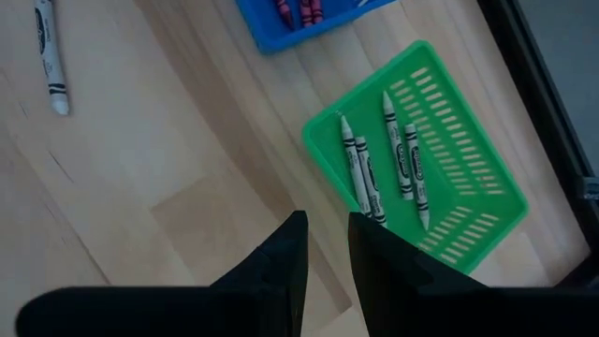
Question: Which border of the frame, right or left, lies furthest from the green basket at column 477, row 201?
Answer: Left

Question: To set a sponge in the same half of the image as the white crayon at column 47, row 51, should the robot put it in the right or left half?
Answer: Left

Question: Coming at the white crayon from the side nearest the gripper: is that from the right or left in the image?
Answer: Right

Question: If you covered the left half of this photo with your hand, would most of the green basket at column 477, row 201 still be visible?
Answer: Yes

